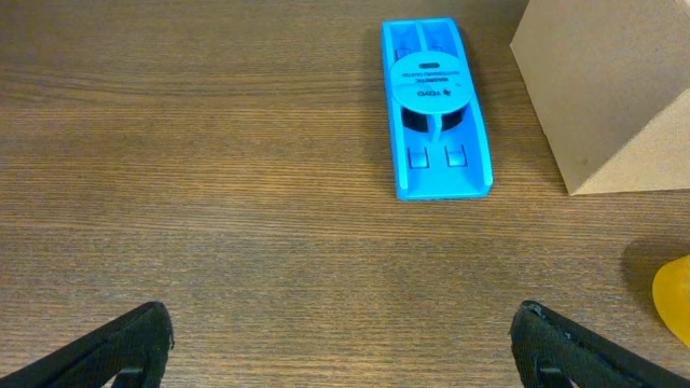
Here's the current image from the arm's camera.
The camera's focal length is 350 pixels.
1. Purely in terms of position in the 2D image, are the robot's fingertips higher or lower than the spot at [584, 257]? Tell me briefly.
The robot's fingertips are lower in the 2D image.
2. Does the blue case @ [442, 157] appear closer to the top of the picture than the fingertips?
Yes.
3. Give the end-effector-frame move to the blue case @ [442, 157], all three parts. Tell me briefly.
Should be 58 millimeters to the right, 1 millimeter up and 125 millimeters forward.
